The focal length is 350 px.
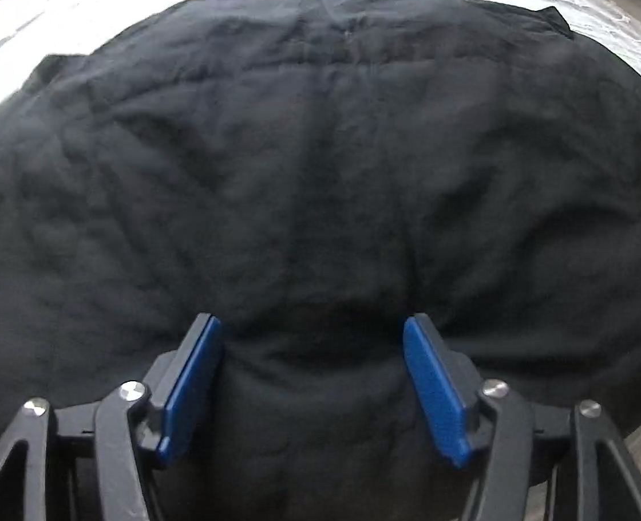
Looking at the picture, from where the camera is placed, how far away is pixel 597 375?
10.0 centimetres

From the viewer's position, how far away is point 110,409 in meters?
0.065

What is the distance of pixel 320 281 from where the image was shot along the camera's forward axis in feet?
0.374

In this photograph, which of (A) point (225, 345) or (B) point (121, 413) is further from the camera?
(A) point (225, 345)

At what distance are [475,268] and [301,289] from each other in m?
0.061

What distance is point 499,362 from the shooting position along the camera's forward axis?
0.105 m

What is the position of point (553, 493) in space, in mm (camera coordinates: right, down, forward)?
(54, 55, 55)

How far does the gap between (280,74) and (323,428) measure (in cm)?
14.7

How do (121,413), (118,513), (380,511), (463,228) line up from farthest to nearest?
(463,228) > (380,511) > (121,413) > (118,513)

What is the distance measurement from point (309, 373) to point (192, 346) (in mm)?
37

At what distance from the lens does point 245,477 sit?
9.1cm

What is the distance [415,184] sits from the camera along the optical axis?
126 mm

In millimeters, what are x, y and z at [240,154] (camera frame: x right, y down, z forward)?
(-31, -41, 132)

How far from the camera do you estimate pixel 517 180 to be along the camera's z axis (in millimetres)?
127

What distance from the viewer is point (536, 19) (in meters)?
0.209

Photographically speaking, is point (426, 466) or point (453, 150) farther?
point (453, 150)

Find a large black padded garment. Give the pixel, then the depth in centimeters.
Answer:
[325, 160], 13.2 centimeters

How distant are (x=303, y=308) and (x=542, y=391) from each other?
9.1cm
